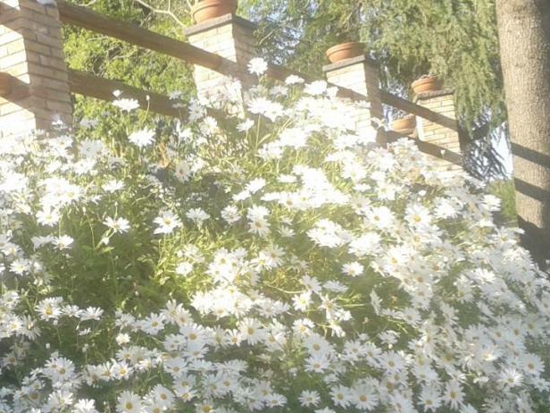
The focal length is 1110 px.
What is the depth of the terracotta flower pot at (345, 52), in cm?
996.9
